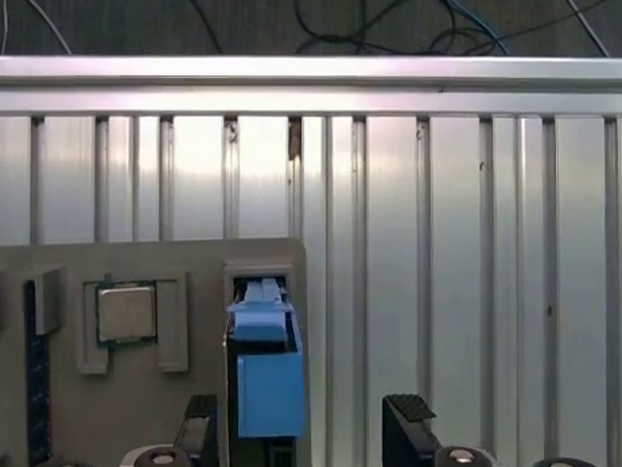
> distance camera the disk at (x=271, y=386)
The depth is 17.1 centimeters.
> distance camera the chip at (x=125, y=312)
The depth is 30.4 centimeters.
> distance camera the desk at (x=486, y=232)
The depth is 34.6 centimeters.
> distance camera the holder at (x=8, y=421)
The depth is 30.9 centimeters.
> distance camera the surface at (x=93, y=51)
The depth is 112.6 centimeters.
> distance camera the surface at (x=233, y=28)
The depth is 115.3 centimeters.
